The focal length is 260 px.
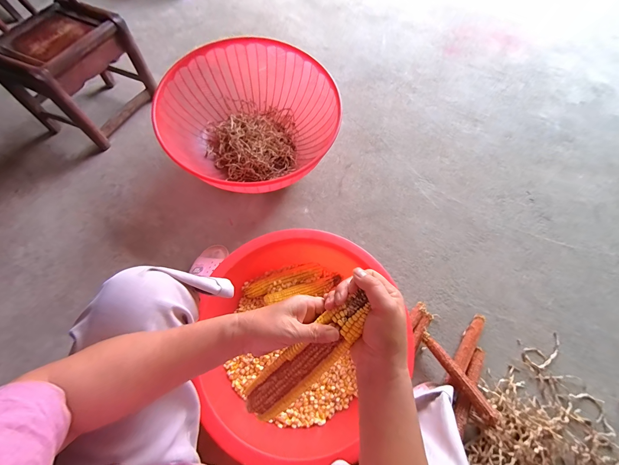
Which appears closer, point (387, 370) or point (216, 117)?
point (387, 370)

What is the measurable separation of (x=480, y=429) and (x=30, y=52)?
164.4cm

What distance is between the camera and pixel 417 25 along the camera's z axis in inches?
59.13

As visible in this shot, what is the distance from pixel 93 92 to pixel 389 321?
1464 mm

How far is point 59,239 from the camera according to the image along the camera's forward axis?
0.826 meters

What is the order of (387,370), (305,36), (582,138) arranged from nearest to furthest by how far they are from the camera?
(387,370) < (582,138) < (305,36)

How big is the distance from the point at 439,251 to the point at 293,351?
725 mm

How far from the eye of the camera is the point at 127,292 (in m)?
0.335

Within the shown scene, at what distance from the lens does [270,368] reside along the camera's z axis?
0.338 meters

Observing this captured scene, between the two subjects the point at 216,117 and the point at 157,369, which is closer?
the point at 157,369

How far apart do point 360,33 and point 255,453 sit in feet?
6.077

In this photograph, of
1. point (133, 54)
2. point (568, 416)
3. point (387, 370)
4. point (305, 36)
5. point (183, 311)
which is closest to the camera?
point (387, 370)

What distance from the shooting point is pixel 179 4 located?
1.536 meters

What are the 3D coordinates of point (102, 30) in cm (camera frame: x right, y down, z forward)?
(-67.1, -65.6, 84.8)

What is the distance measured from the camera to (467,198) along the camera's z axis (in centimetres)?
98.6

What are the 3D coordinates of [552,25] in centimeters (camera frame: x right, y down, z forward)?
(144.4, -122.6, 154.9)

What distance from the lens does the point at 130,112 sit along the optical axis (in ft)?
3.411

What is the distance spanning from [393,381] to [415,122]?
1.164 m

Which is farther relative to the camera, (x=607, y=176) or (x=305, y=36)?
(x=305, y=36)

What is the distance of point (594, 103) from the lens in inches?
48.49

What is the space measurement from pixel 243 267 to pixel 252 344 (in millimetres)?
423

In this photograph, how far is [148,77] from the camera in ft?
3.426

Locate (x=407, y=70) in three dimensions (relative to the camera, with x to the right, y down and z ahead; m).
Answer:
(0.494, -0.814, 1.313)
